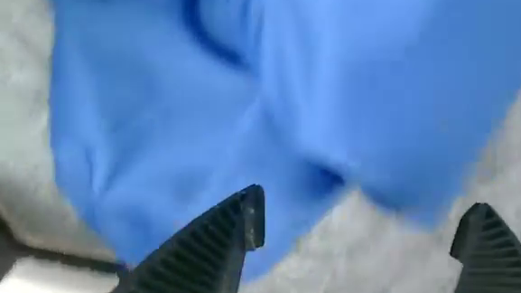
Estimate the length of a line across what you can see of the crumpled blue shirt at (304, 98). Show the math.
Actual size ≈ 20.9 cm
Opposite edges: (51, 98), (514, 98)
Size in the image = 514 − 51 = 463 px
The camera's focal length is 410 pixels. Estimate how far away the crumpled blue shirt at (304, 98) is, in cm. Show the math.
Distance = focal length × actual size / size in the image = 410 × 20.9 / 463 = 18.5 cm
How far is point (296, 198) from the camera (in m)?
0.208
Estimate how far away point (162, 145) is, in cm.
19.6
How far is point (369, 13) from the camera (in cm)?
16.7
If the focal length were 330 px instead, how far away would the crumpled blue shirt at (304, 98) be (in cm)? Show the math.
Distance = focal length × actual size / size in the image = 330 × 20.9 / 463 = 14.9 cm
